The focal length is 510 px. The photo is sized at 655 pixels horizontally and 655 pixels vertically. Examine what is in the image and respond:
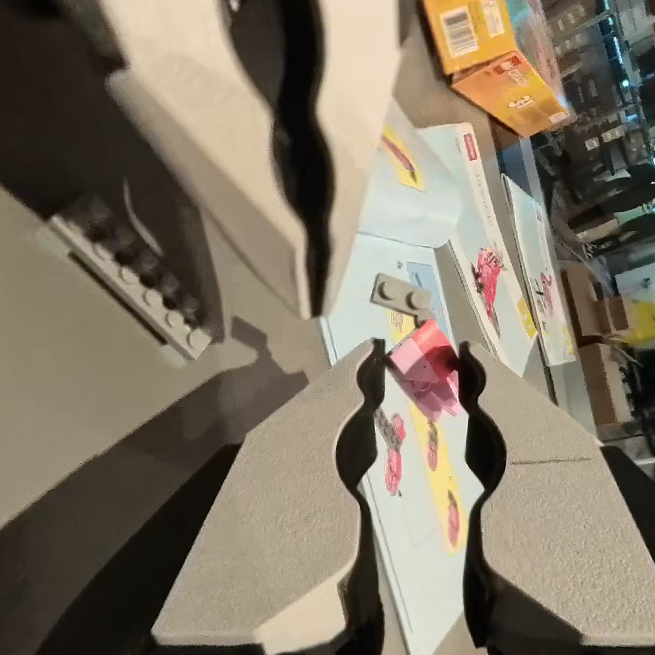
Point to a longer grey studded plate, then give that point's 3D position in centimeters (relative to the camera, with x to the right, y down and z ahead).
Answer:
(126,273), at (-5.0, -1.2, 15.1)

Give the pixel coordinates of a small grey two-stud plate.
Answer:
(398, 292)

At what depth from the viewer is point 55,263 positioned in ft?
0.481

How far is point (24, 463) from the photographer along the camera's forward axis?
12.5 centimetres

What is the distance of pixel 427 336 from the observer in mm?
133

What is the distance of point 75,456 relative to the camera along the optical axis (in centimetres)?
13.3

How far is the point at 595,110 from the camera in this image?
409.0cm

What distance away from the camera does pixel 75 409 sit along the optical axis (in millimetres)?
137

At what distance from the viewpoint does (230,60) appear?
107mm

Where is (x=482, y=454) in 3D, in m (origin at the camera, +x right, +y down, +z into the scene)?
(0.032, 0.026, 0.097)

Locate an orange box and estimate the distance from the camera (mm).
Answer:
[480,4], 408 mm

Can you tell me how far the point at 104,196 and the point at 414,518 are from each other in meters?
0.173

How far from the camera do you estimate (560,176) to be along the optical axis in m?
3.755

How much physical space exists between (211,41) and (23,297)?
7.5 cm

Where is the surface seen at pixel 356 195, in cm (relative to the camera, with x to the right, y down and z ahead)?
(0.9, -3.0, 12.7)
